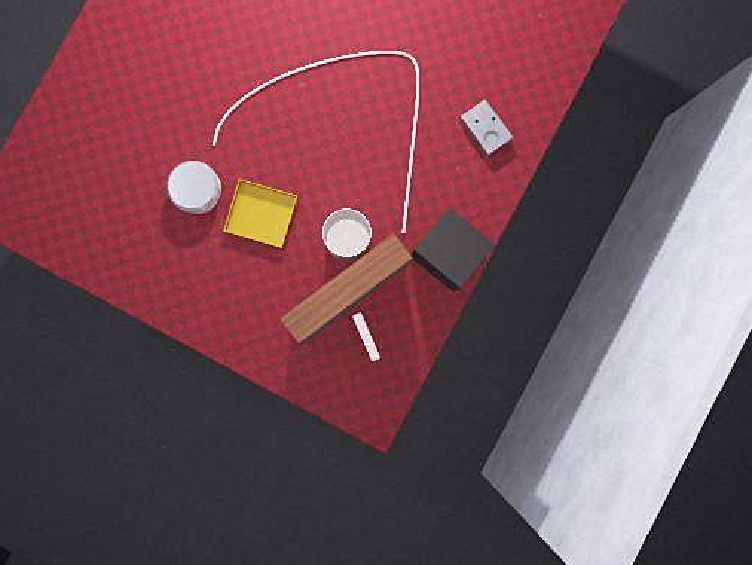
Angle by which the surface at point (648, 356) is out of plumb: 0 degrees
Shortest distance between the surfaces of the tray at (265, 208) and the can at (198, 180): 0.024 metres
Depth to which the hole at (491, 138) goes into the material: 0.004 metres
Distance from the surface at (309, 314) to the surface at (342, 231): 0.213 metres
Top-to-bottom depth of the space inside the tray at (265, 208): 0.013 metres
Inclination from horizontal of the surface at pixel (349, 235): 0 degrees
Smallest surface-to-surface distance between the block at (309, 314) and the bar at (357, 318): 0.010 metres
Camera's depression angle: 85 degrees
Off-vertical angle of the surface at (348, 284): 90 degrees
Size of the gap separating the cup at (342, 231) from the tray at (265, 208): 0.064 metres
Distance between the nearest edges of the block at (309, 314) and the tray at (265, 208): 0.106 metres
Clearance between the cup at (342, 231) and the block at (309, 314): 0.014 metres
